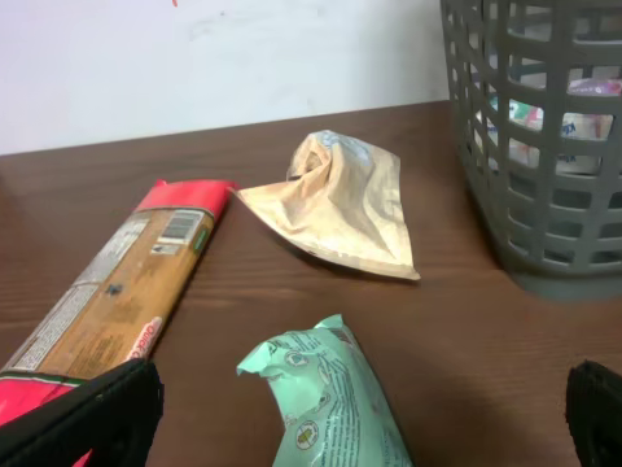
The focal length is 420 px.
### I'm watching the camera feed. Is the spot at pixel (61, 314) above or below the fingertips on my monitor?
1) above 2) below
1) above

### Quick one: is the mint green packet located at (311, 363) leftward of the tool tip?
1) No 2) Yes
2) Yes

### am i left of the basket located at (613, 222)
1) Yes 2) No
1) Yes

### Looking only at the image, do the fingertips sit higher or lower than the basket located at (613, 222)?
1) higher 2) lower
2) lower

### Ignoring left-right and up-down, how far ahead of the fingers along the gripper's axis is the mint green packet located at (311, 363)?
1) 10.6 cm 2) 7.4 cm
1) 10.6 cm

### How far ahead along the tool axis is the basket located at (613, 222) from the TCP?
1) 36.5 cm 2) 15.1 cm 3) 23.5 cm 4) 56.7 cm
2) 15.1 cm

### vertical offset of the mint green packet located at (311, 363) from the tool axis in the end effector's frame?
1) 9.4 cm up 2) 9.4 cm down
2) 9.4 cm down

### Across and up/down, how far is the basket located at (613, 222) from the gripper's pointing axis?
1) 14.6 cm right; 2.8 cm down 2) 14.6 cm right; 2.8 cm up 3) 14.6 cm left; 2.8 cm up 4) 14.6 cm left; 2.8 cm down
1) 14.6 cm right; 2.8 cm down

